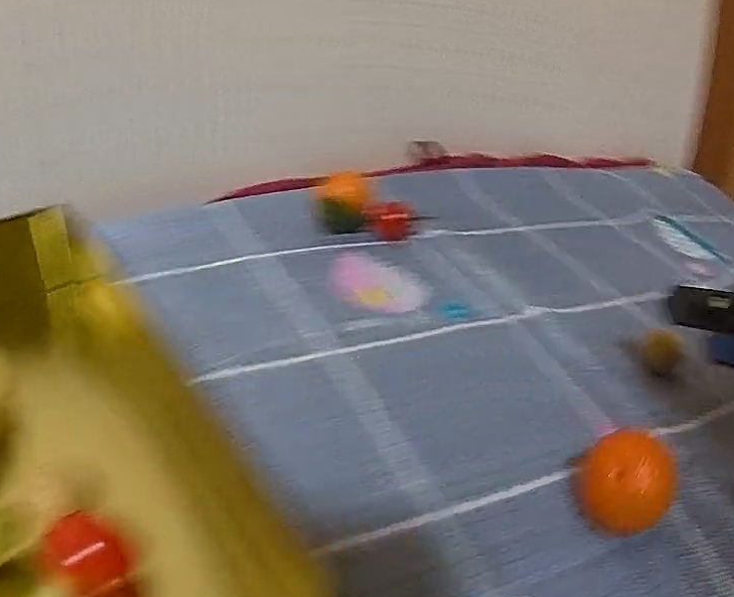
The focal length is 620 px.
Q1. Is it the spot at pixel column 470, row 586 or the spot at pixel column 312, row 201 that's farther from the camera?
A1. spot at pixel column 312, row 201

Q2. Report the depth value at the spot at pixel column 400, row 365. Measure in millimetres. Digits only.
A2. 296

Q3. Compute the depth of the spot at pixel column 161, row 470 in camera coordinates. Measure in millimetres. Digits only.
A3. 217

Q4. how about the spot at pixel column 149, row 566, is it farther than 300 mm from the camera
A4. no

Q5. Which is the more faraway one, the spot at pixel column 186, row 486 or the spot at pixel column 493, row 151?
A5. spot at pixel column 493, row 151

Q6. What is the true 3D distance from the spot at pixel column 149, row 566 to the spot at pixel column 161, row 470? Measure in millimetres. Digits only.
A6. 44

